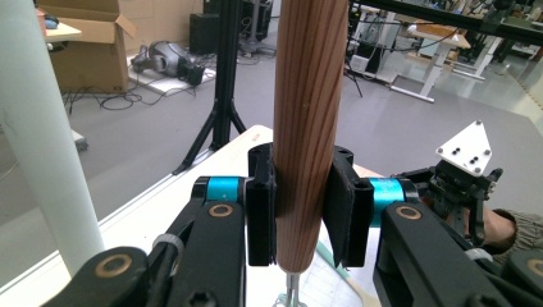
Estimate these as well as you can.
From the camera's viewpoint, the farther of the spot at (x=400, y=202) and the spot at (x=465, y=150) is the spot at (x=465, y=150).
Of the spot at (x=520, y=145) and the spot at (x=101, y=131), the more distant from the viewpoint is the spot at (x=520, y=145).
The difference in camera distance, the spot at (x=496, y=123) minus the spot at (x=451, y=133), is 0.39 m.
Between the spot at (x=455, y=114) and the spot at (x=520, y=145), the distance is 0.62 m.
The vector from the spot at (x=400, y=202) to the spot at (x=101, y=131) has a length of 1.97 m.
The depth of the spot at (x=455, y=114) is 2.94 m.
distance from the spot at (x=496, y=123) to the spot at (x=451, y=133) is roughly 0.84 m
